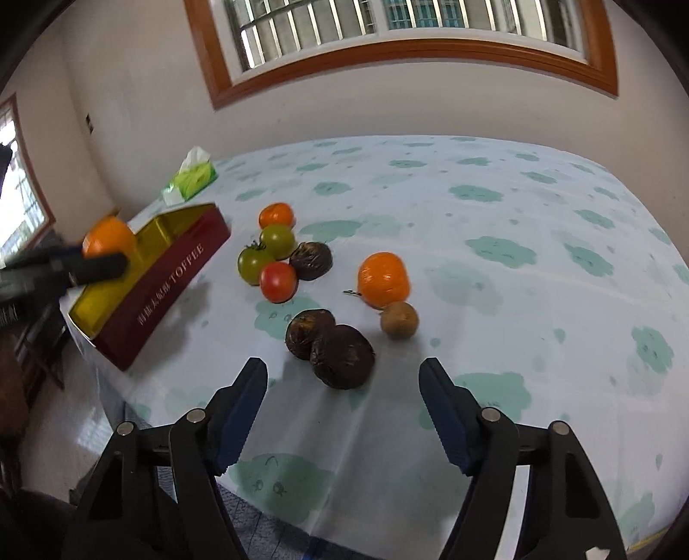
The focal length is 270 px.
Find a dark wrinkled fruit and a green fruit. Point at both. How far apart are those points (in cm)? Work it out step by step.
Dark wrinkled fruit: pixel (343, 358), depth: about 14.5 cm
Green fruit: pixel (254, 257), depth: about 22.6 cm
Difference in the image plane: about 10.4 cm
Depth difference = 22.6 - 14.5 = 8.1 cm
Distance = sqrt(difference in the image plane^2 + depth difference^2) = sqrt(10.4^2 + 8.1^2) = 13.2 cm
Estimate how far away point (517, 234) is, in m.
0.223
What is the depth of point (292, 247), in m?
0.255
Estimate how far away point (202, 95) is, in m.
0.825
